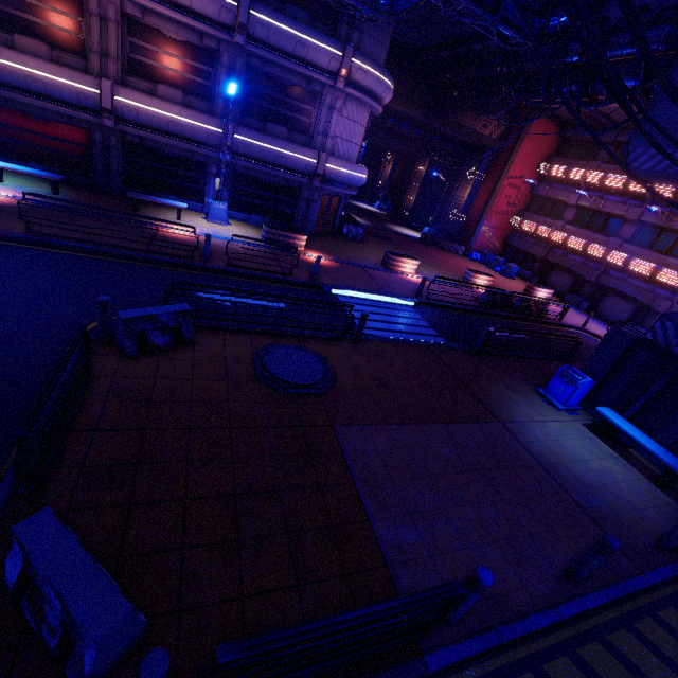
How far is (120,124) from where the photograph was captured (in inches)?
600

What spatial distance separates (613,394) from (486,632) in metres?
9.45

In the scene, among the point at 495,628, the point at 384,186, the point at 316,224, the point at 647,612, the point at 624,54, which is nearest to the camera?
the point at 495,628

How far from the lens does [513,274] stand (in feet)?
97.6

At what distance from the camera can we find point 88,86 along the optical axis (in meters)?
14.0

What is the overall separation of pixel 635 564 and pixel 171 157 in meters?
22.3

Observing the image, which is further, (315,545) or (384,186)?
(384,186)

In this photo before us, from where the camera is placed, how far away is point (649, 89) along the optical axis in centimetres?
1357

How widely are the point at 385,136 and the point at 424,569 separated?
34.5 meters

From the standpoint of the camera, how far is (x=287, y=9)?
50.2ft

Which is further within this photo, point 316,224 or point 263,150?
point 316,224

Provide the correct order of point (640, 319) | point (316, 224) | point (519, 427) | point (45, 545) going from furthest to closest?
point (640, 319), point (316, 224), point (519, 427), point (45, 545)

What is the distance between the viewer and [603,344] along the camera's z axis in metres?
11.1

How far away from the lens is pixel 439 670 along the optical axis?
4145 millimetres

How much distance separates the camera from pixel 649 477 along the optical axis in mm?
9039

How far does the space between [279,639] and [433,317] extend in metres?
14.1

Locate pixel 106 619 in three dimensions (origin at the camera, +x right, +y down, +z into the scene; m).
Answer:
(-2.03, 2.45, 2.96)

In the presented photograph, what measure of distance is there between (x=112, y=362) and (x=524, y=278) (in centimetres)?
3300

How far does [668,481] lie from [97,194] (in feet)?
77.6

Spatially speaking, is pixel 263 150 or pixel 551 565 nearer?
pixel 551 565

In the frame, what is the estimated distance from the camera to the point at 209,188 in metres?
18.1

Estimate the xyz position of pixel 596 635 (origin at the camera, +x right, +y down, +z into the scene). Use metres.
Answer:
(3.95, 4.54, 5.20)

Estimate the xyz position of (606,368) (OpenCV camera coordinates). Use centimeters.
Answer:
(862, 94, 1092)
